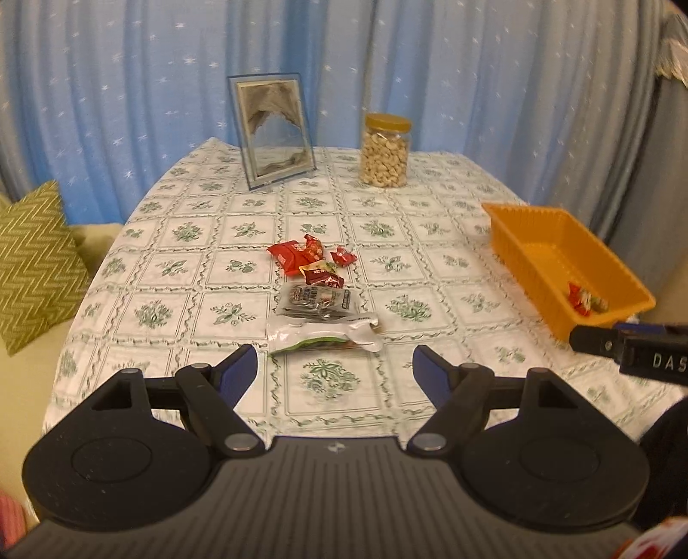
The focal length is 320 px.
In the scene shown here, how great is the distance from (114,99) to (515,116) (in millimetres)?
1285

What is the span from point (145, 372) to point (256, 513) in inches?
11.74

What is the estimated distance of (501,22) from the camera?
0.687m

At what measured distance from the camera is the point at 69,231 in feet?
2.276

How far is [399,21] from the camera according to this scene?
2.221 feet

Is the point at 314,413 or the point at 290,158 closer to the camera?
the point at 314,413

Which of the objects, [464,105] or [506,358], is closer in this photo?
[506,358]

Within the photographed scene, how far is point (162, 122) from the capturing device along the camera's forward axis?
0.766 m

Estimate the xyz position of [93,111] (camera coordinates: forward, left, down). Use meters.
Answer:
(0.692, 0.754, -0.498)

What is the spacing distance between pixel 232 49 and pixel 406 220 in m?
0.660

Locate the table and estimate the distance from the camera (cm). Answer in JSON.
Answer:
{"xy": [430, 240], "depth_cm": 48.9}

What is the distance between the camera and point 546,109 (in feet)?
2.611

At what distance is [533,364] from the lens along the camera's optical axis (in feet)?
0.994

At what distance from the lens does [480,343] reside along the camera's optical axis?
32.9 centimetres

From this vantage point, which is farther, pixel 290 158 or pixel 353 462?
pixel 290 158

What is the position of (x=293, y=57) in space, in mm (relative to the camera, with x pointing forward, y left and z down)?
(745, 118, -594)

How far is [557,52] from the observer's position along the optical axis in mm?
665

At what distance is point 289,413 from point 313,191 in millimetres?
433
